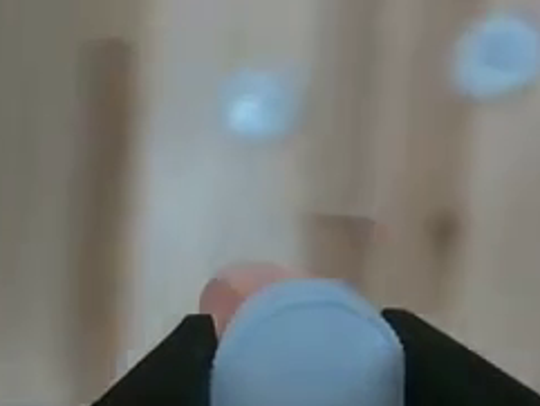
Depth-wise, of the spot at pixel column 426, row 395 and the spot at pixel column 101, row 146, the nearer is the spot at pixel column 426, row 395.
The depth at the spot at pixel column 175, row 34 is 15.3 inches.
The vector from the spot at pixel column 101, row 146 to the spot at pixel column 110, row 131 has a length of 0.4 inches.
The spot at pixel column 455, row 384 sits 3.2 inches from the camera.
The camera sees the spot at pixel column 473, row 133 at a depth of 14.9 inches.
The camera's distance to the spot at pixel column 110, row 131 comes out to 15.4 inches.
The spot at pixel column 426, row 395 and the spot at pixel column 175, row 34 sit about 13.1 inches from each other.
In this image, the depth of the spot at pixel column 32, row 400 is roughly 15.7 inches.
